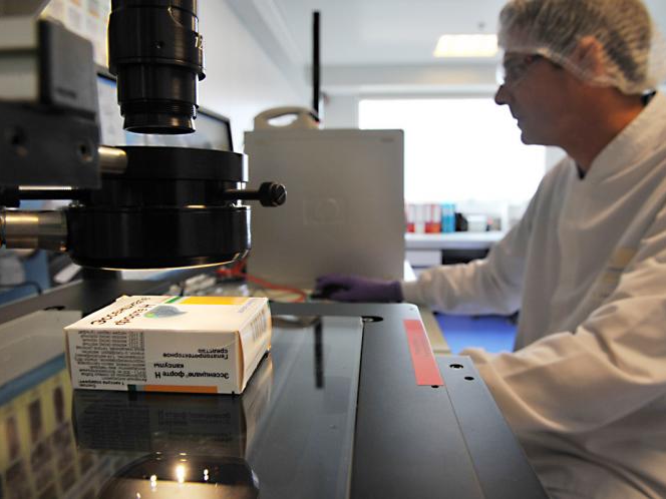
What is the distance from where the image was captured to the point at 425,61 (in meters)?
4.27

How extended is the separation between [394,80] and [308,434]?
14.5 feet

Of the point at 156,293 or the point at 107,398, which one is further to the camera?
the point at 156,293

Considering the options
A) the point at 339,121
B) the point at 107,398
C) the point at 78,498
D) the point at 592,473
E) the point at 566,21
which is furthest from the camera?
the point at 339,121

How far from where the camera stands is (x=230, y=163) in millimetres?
335

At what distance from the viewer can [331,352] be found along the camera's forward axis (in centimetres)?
51

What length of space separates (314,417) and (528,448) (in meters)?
0.49

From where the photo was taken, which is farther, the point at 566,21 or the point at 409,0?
the point at 409,0

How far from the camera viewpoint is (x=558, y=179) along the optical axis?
1293 mm

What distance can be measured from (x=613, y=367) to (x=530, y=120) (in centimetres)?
70

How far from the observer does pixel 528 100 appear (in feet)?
3.76

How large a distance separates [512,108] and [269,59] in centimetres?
205

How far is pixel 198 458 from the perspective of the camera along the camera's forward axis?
0.32m

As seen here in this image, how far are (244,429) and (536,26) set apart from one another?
1093 millimetres

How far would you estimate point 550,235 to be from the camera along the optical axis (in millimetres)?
1217

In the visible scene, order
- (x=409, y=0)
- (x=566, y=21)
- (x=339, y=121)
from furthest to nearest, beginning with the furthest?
(x=339, y=121), (x=409, y=0), (x=566, y=21)

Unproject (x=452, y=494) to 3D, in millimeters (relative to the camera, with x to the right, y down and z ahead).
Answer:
(67, 136, 269)

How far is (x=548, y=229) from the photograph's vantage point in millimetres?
1237

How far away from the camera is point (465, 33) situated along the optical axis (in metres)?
3.38

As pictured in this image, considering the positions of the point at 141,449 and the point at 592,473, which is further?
the point at 592,473

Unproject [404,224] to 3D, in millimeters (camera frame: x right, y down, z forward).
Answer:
(185, -63, 1244)

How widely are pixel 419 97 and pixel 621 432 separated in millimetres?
4440

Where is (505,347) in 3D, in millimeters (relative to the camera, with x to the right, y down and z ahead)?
(1117, 634, 3126)
